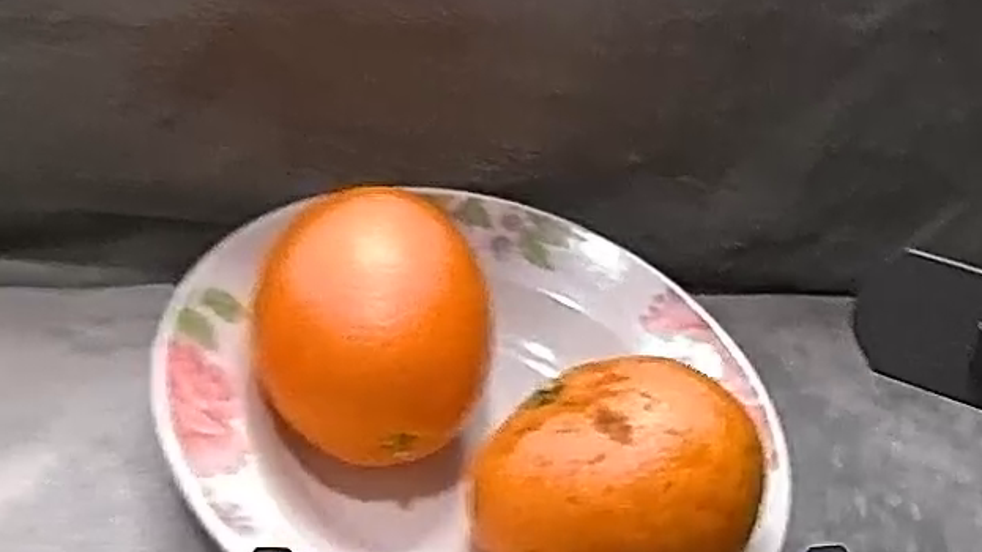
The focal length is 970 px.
Query: Image question: is the small orange fruit at (372, 302) up or down from the plate at (380, 537)?
Result: Up.
Query: Is the small orange fruit at (372, 302) too wide to grasp if the fingers open to 100 mm? Return a boolean.
Result: False
